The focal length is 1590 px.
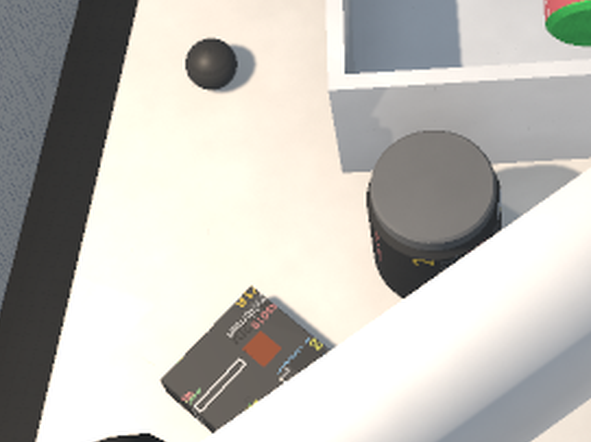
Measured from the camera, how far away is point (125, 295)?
111.9cm

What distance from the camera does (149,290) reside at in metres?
1.12

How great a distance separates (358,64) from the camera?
3.860 feet

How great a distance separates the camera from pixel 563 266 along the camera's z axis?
609 mm
